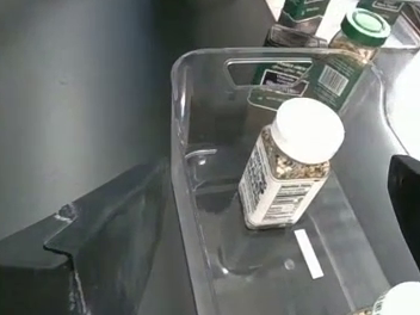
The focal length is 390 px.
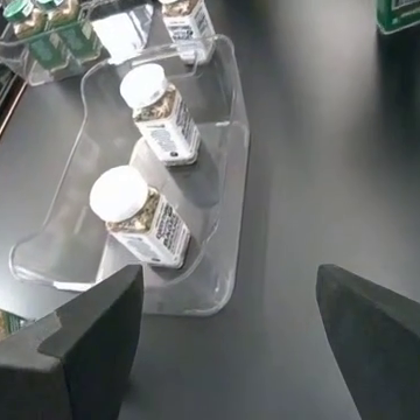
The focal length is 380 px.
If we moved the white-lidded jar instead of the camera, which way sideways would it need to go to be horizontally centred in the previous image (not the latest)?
Left.
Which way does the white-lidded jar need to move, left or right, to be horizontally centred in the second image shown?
Right.
